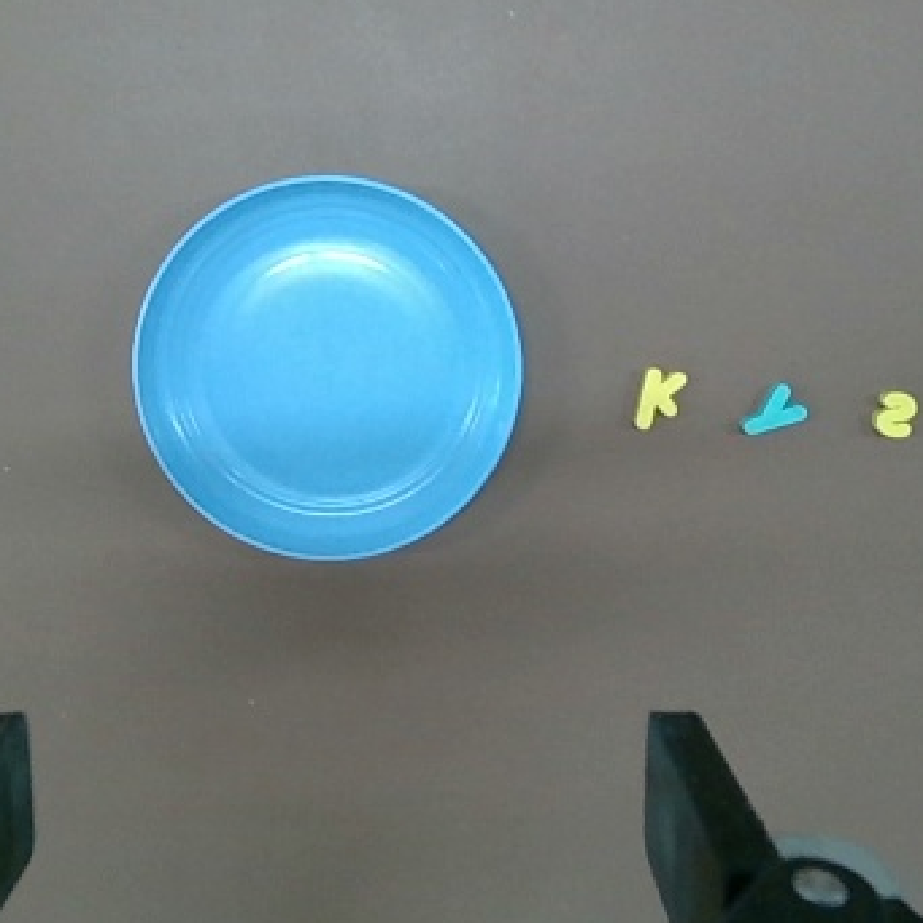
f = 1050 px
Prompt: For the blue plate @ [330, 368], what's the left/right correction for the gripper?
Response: left: 3.1 cm

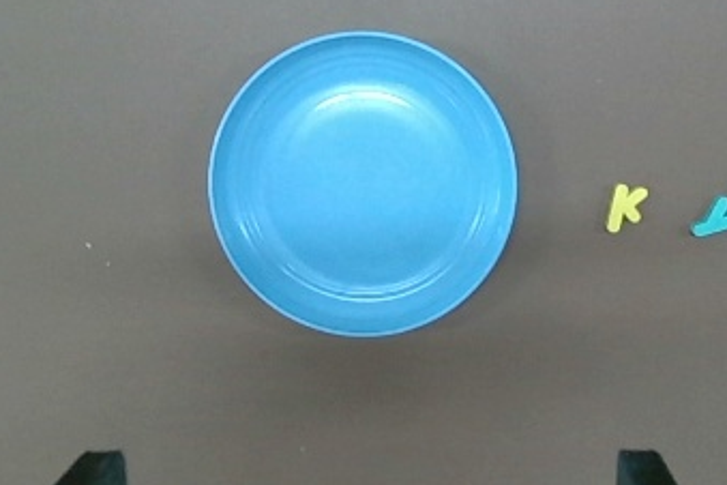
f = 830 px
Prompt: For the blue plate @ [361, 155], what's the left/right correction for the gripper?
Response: left: 3.4 cm

